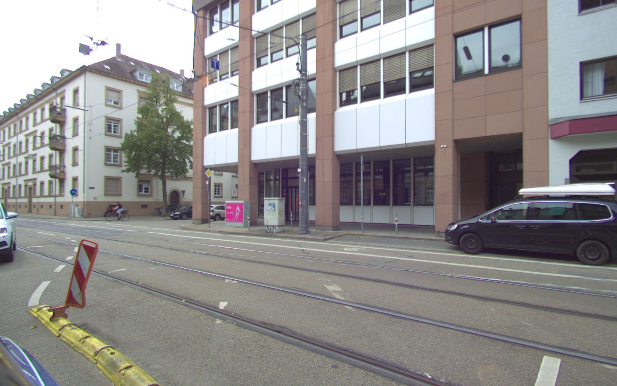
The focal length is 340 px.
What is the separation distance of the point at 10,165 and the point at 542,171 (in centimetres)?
7061

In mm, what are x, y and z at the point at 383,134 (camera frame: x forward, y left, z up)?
(15344, -3315, 2542)

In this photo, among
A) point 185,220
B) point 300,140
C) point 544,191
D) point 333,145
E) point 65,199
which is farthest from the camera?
point 65,199

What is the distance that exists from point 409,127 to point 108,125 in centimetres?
3504

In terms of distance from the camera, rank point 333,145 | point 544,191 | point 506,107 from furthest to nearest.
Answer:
point 333,145, point 506,107, point 544,191

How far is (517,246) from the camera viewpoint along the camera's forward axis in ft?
32.2

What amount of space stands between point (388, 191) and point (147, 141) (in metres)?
24.9

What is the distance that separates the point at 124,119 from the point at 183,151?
8995mm

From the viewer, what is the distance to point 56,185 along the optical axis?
41.0 meters

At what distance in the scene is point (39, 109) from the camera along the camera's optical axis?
4575 cm

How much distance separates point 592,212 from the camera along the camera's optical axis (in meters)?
9.01

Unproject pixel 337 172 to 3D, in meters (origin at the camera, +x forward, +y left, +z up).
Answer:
(17.14, -1.45, 0.98)

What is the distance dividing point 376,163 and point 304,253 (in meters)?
11.2

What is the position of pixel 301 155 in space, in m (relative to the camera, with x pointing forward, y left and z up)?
(15.80, 0.34, 1.67)

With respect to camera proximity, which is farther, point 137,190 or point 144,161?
point 137,190

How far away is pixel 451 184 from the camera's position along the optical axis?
13408 mm

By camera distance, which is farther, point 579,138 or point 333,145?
point 333,145

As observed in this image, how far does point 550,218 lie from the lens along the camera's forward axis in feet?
31.2

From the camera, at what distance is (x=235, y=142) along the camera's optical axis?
21.6 meters

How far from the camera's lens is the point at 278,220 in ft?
54.4

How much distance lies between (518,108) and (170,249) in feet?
41.9

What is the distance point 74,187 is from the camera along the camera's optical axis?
37.7m

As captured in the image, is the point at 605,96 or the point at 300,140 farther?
the point at 300,140
